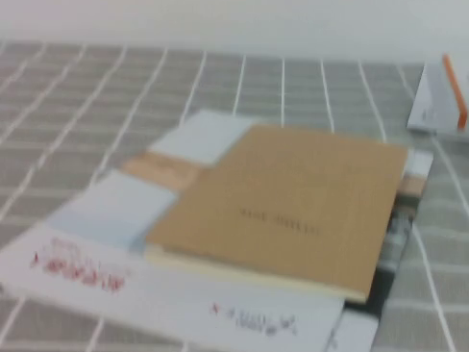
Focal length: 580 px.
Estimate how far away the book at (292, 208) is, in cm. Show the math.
Physical size ≈ 14.6 cm
Edge pixels: (185, 191), (387, 224)
Apparent size = √((387 - 185)² + (224 - 191)²) = 205 px
Distance from the camera = focal length · physical size / apparent size = 580 · 14.6 / 205 = 41.3 cm
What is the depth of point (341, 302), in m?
0.34
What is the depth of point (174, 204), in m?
0.40
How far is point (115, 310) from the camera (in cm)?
33.0
